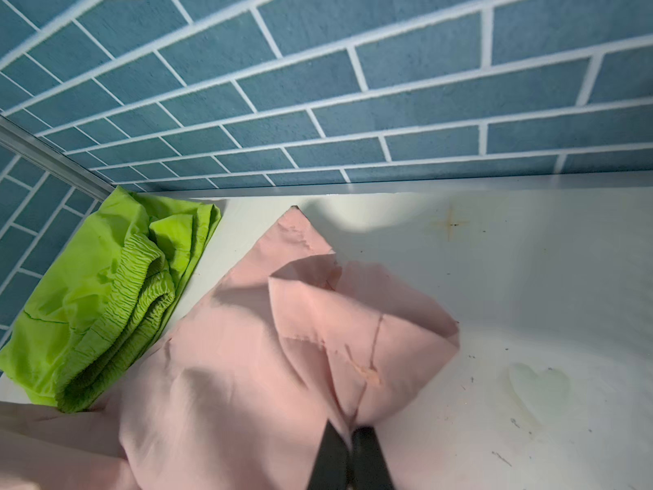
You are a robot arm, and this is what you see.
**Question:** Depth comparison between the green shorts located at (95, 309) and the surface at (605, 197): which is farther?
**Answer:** The green shorts located at (95, 309)

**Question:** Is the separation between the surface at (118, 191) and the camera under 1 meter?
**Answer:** Yes

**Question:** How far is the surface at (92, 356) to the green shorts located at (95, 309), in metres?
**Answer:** 0.06 meters

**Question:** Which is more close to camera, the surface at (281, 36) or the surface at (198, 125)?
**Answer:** The surface at (281, 36)

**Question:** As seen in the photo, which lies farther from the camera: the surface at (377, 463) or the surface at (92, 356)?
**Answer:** The surface at (92, 356)

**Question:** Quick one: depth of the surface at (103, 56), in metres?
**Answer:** 0.30 meters

